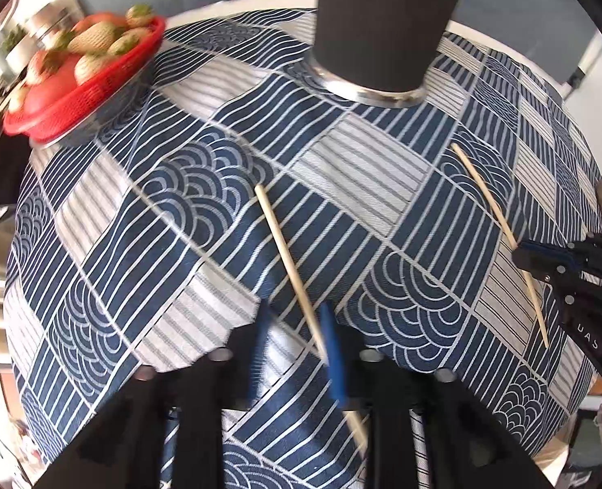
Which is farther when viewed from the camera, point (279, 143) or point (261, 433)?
point (279, 143)

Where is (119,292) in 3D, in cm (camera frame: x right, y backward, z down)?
(-11.2, -12.3, 3.0)

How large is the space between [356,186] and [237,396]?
0.13 meters

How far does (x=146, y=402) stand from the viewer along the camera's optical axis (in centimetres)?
5.1

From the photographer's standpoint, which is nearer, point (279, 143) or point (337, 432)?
point (337, 432)

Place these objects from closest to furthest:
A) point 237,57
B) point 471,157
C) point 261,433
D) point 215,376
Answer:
point 215,376 → point 261,433 → point 471,157 → point 237,57

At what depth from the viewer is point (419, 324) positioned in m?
0.13

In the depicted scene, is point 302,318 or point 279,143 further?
point 279,143

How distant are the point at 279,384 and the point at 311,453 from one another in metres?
0.05

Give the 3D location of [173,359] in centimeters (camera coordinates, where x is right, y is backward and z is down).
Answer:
(-7.0, -11.6, 6.4)

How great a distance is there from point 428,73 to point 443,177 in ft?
0.47

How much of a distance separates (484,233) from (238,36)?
30.5 centimetres

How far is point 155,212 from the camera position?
138mm

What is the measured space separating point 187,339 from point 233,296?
0.118 feet

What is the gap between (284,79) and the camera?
0.17 m

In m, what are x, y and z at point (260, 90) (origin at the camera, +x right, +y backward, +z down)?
(-0.031, -0.171, -0.123)

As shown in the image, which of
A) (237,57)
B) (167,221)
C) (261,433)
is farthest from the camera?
(237,57)

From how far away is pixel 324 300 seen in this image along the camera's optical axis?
12.9cm

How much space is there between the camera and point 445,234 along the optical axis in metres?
0.14

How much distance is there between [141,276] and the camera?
12.7 cm

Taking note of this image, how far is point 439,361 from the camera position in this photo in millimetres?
121

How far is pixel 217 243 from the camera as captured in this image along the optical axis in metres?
0.14

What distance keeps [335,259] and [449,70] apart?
0.28 meters
